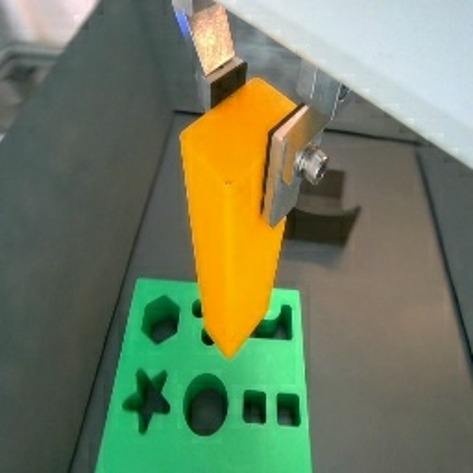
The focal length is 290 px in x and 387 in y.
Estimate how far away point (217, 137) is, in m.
0.12
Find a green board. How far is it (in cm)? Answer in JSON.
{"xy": [178, 405], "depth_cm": 33.2}
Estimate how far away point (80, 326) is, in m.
0.38
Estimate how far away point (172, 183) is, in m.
0.56
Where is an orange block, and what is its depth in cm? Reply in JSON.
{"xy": [224, 154], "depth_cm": 11.6}
